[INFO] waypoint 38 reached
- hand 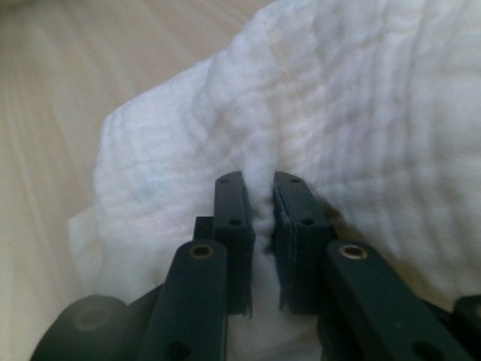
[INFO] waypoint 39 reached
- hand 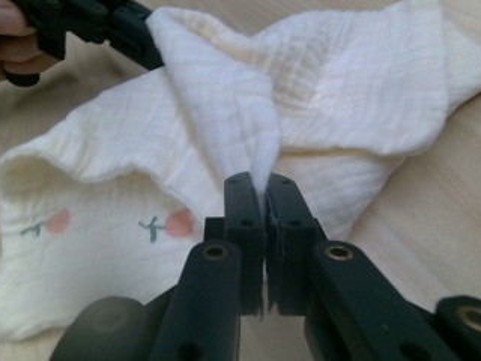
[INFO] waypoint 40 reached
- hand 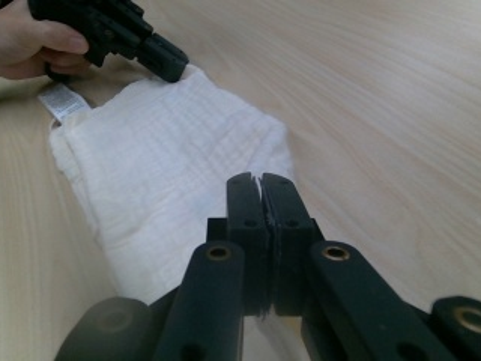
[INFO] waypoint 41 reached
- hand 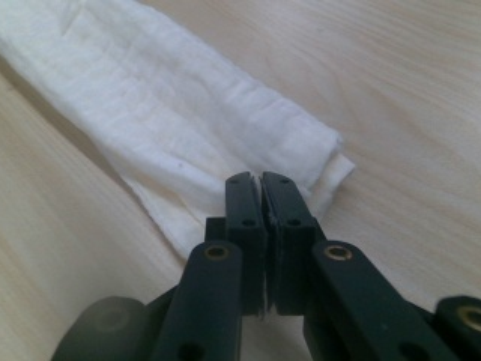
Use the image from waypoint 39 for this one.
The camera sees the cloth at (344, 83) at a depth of 16.9 centimeters.
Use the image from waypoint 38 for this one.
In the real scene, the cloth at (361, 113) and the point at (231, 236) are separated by 5.3 centimeters, point to point.
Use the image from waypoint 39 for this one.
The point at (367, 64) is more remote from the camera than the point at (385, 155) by 4.9 centimeters.
